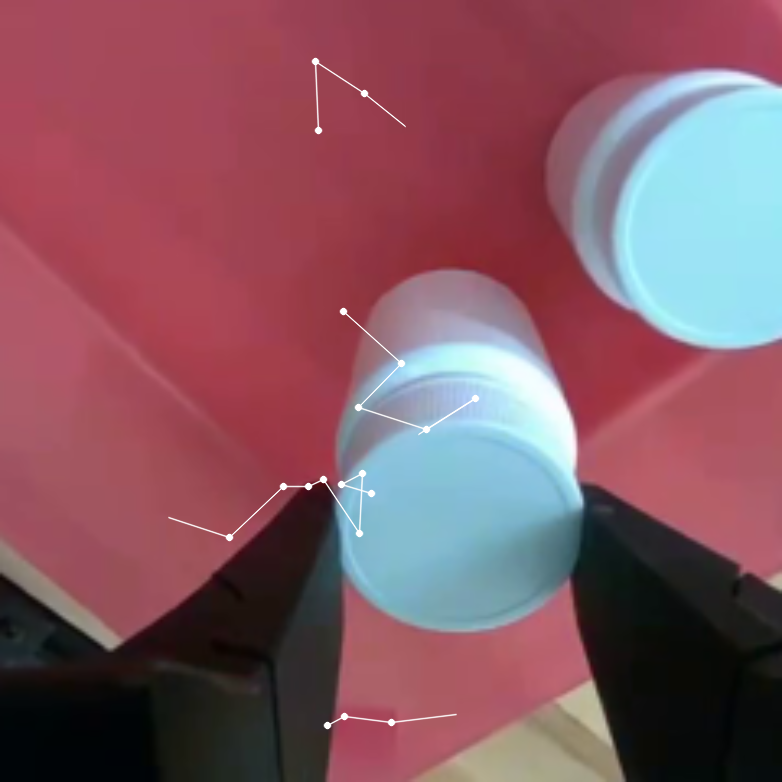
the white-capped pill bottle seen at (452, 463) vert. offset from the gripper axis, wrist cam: Up by 1.2 cm.
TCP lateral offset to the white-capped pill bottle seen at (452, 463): Left by 0.3 cm.
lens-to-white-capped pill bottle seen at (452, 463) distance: 9.6 cm.
